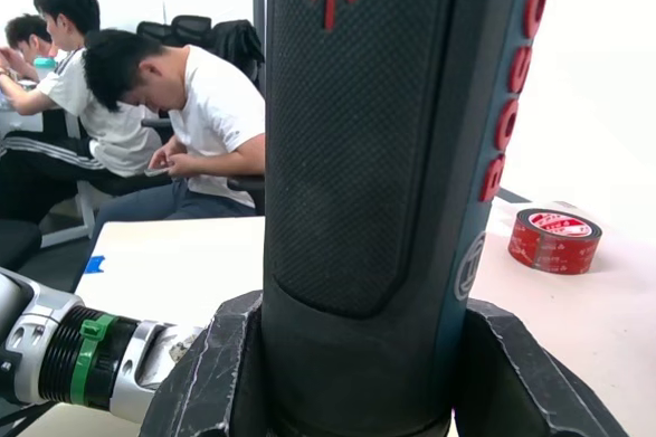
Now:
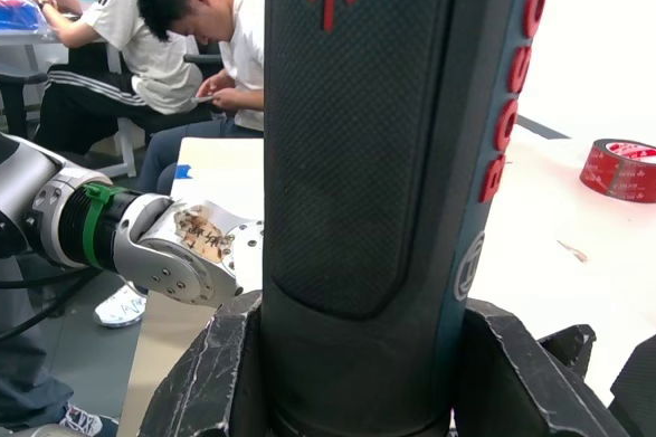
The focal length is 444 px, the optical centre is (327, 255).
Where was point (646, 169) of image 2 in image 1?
[565, 242]
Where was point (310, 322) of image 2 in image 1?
on the gripper
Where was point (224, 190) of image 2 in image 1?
[132, 286]
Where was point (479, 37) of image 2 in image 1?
on the gripper
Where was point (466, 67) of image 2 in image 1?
on the gripper
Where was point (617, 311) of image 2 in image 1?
hidden
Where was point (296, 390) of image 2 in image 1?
on the gripper
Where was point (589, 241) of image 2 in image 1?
hidden
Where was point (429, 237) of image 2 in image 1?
on the gripper
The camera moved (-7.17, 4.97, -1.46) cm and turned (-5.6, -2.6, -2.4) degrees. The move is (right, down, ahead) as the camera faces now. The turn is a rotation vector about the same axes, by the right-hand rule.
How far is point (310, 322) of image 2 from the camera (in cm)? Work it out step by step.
Same point in image 1: it moves with the camera, so can't triangulate
Estimated depth ≈ 6.7 cm
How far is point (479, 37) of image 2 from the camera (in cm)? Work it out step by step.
Same point in image 1: it moves with the camera, so can't triangulate
Estimated depth ≈ 5.2 cm
